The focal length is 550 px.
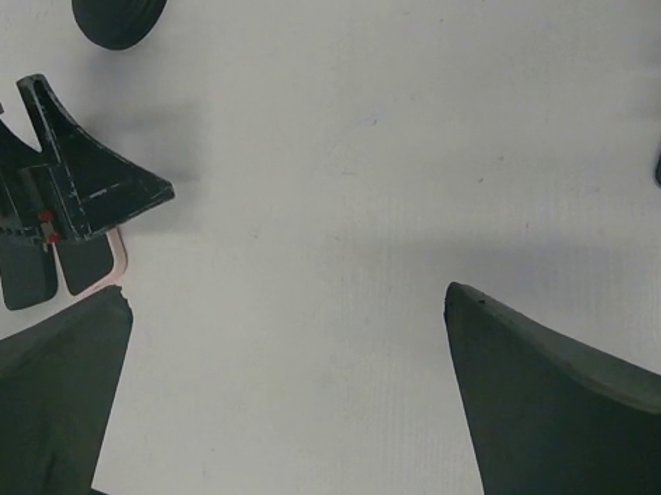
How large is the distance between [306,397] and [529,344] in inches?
11.39

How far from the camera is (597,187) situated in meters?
0.293

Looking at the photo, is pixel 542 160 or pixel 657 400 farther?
pixel 542 160

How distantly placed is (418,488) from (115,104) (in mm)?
384

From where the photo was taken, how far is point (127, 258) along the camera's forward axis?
456 mm

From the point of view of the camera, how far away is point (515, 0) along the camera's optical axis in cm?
31.2

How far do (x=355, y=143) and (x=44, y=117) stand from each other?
189 millimetres

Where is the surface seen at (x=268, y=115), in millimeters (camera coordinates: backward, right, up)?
(-389, -45, 95)

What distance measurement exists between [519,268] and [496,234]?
2.3 cm

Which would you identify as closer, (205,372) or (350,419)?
(350,419)

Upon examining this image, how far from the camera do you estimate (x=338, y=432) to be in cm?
36.2

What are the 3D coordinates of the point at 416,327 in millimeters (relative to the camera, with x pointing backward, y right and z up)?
(-338, 51, -48)

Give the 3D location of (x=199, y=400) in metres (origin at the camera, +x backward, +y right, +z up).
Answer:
(-0.417, -0.100, -0.117)

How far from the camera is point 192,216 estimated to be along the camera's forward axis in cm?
42.1

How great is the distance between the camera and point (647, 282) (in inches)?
11.12

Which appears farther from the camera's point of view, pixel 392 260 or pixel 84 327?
pixel 392 260

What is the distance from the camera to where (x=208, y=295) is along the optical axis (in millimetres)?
414

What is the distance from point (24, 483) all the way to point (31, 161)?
0.922 ft

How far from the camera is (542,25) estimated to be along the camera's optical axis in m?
0.305

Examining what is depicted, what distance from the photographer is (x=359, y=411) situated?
35.5 centimetres

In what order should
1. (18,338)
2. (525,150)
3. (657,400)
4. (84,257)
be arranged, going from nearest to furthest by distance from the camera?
(657,400) → (18,338) → (525,150) → (84,257)

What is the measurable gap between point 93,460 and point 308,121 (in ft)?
0.950

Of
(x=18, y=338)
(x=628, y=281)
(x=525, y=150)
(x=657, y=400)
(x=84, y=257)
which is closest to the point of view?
(x=657, y=400)
